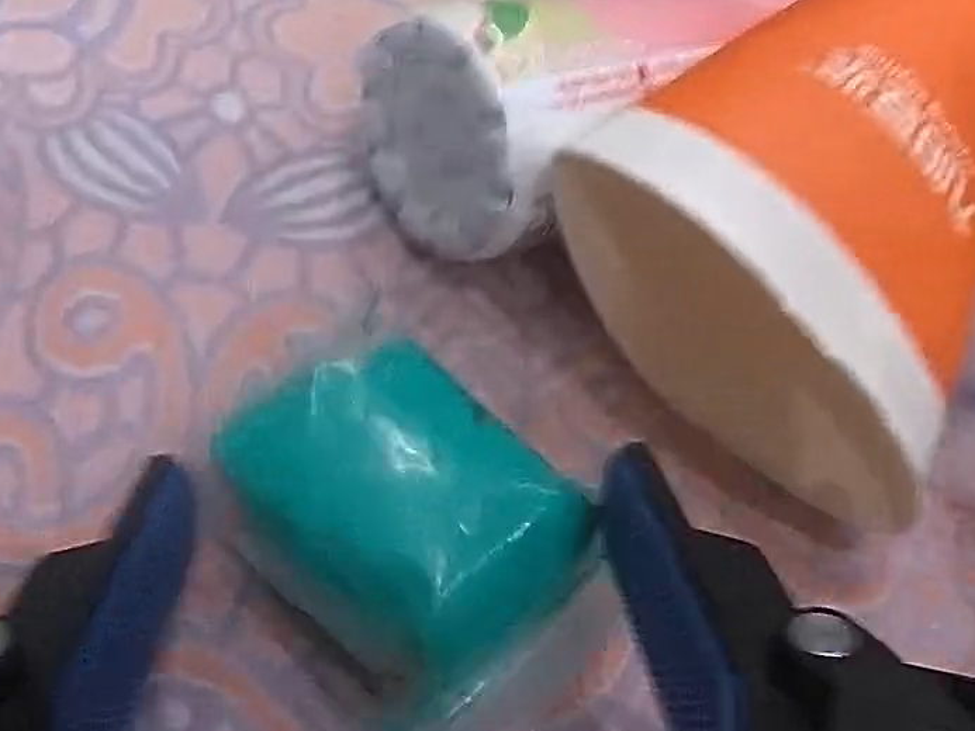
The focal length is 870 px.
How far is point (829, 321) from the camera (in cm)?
12.0
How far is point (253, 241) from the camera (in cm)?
16.8
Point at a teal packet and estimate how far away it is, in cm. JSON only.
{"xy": [401, 513], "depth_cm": 10.8}
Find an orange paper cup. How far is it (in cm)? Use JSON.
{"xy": [784, 234], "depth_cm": 12.4}
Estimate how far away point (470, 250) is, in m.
0.164
